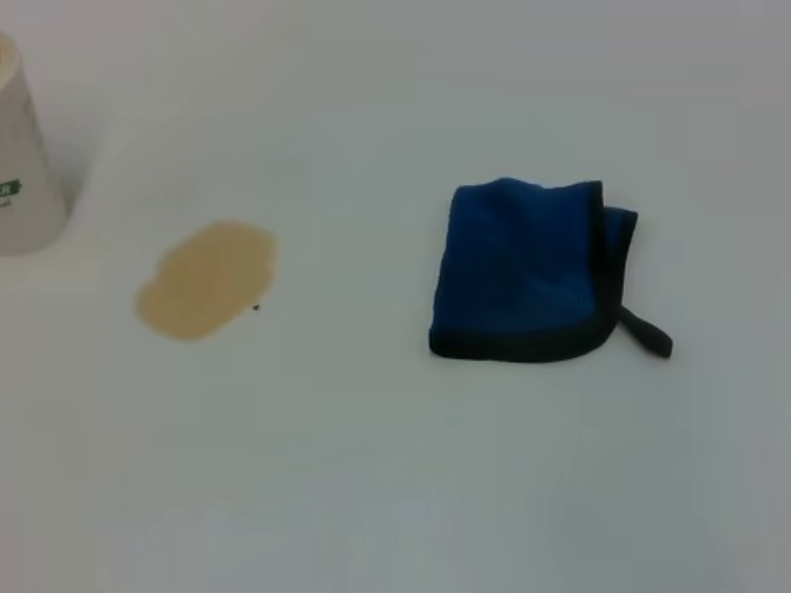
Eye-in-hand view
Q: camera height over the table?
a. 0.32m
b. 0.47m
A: b. 0.47m
